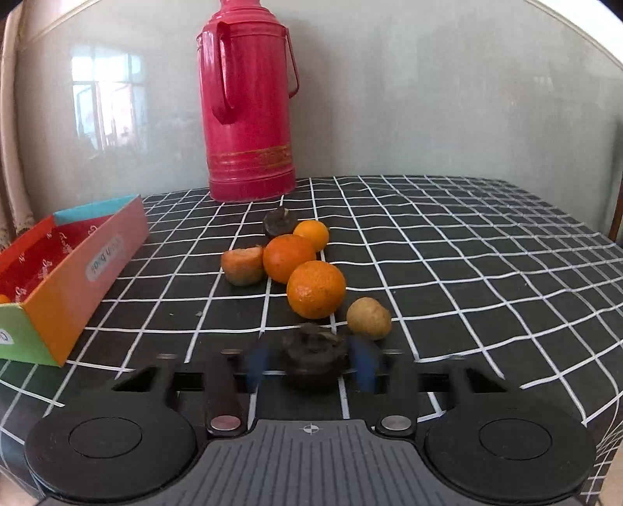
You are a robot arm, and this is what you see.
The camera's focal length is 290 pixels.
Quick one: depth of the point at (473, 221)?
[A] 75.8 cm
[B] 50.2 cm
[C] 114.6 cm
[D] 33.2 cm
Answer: D
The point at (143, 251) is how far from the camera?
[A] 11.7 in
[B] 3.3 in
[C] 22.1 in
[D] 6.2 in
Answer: A
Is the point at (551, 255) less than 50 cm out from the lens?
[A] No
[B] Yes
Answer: B
